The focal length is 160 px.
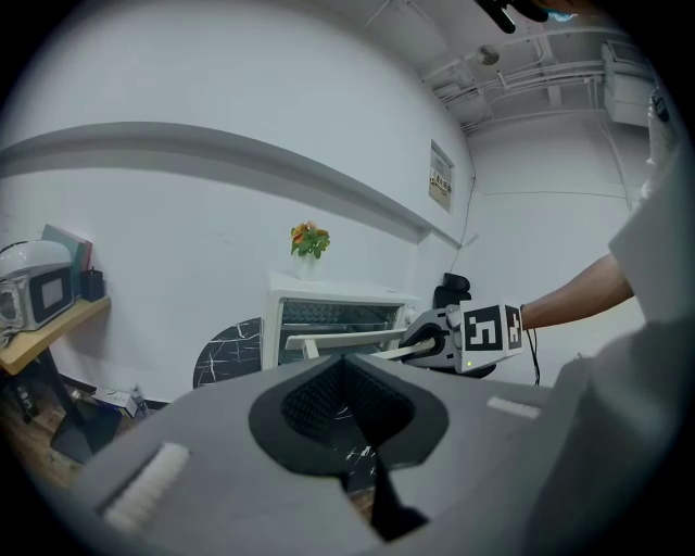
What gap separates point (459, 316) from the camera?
19.5 centimetres

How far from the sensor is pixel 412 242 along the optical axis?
1.305m

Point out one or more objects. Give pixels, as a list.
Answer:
- oven (338, 316)

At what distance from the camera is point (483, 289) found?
141.1 centimetres

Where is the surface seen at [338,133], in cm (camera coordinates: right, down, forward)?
(-2.7, -70.6, 66.4)

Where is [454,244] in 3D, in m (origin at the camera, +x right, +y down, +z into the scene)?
(1.177, -0.321, 1.538)

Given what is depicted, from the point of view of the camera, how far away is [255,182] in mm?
658

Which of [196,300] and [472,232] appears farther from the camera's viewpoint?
[472,232]

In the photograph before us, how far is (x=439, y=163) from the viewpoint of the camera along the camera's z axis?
1219 millimetres

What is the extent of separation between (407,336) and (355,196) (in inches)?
35.44

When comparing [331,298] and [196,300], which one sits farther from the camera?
[196,300]

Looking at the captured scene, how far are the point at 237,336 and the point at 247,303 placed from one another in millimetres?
233

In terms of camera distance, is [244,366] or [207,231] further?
[207,231]

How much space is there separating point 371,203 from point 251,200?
72.0 centimetres

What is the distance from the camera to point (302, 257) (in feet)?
1.205

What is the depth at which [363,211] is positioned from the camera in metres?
0.997

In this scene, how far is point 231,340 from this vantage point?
48.7 centimetres

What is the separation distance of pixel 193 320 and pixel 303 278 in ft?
2.212
